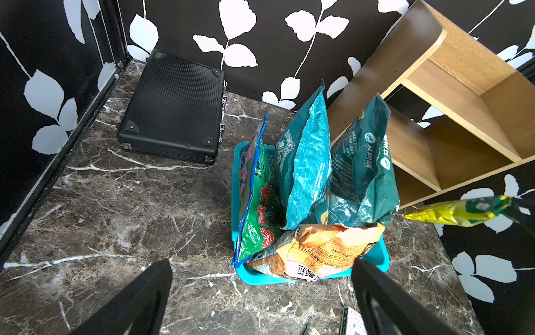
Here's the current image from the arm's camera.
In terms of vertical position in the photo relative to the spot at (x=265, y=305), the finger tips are further up.
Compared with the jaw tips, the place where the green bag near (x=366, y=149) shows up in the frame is higher.
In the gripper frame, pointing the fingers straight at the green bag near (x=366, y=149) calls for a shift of 167 mm right and 30 mm down.
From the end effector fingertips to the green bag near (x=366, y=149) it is 274 mm.
